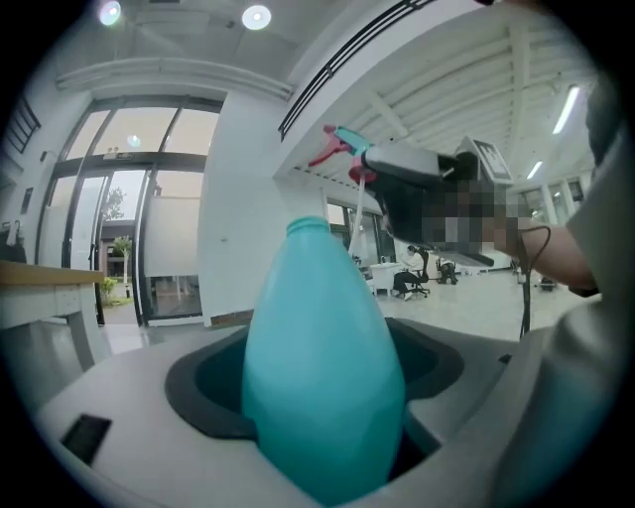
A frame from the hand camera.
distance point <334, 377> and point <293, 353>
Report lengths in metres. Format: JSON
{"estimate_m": 0.020}
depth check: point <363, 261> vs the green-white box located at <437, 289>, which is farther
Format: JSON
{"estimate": null}
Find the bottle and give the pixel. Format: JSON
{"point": [319, 362]}
